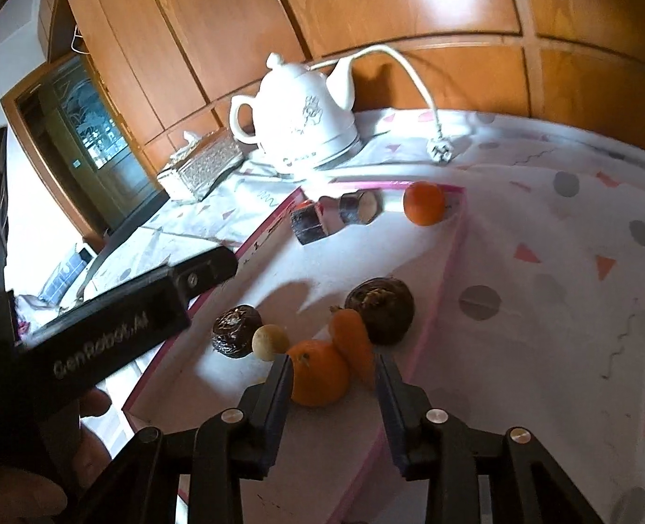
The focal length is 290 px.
Let me know the depth of the spot at pixel x=452, y=266. (in centimeters) A rough figure will do.
19
How far from the camera would you say the spot at pixel x=477, y=434 is? (in centimeters) A rough figure will do.
6
Say whether the spot at pixel x=164, y=116 sits closer to the lens than the spot at pixel x=348, y=329 does. Answer yes or no.
No.
how far away is the spot at pixel x=340, y=156 from the spot at pixel x=477, y=434
(in centimeters) A rough figure will do.
39
